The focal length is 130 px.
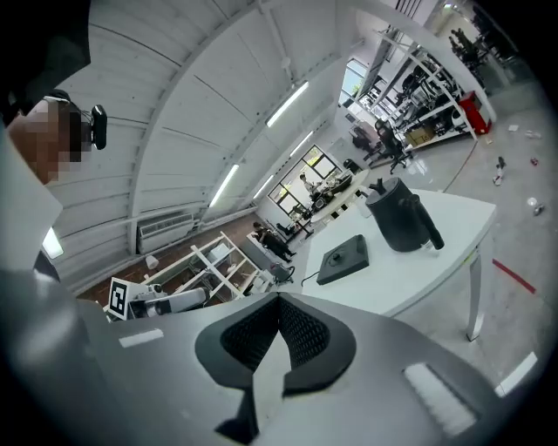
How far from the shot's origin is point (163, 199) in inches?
75.68

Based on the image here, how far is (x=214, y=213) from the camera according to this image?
13.450ft

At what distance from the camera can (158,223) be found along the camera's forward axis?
1.926 meters

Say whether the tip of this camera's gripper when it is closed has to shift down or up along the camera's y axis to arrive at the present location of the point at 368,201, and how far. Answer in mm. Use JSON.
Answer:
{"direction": "up", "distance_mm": 115}

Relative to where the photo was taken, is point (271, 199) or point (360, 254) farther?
point (271, 199)

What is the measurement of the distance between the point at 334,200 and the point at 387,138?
2059 mm

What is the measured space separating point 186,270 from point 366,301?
3.317 meters

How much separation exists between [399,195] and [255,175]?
4.652m

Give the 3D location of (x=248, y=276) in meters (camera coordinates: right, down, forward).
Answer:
(-0.840, 1.367, 3.451)

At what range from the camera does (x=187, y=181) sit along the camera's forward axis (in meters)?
2.164

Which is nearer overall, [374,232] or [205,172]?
[374,232]

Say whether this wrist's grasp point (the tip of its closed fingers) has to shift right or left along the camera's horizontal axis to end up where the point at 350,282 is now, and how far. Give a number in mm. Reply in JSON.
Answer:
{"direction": "right", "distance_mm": 215}

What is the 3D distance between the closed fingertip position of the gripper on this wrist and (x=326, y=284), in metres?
0.394

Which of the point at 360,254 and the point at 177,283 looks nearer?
the point at 360,254

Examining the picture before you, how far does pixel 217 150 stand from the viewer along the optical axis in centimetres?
217.5

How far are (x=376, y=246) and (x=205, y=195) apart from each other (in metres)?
3.507

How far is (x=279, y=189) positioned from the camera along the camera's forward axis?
203.50 inches

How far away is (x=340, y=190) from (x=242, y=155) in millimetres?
2203

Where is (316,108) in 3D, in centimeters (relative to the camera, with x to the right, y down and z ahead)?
(121.3, -384.9, 332.9)

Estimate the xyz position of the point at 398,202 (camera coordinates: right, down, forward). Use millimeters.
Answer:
(245, -50, 214)

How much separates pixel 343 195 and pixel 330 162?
4.198 meters

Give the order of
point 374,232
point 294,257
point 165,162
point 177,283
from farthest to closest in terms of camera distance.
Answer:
point 294,257 → point 177,283 → point 165,162 → point 374,232

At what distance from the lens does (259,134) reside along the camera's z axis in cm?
241.8

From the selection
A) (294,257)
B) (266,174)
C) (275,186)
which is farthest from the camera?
(275,186)

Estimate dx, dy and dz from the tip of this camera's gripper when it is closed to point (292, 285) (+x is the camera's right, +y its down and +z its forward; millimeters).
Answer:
(267, 1112, 2390)

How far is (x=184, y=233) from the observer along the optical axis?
2.832m

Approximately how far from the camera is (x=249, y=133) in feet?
8.007
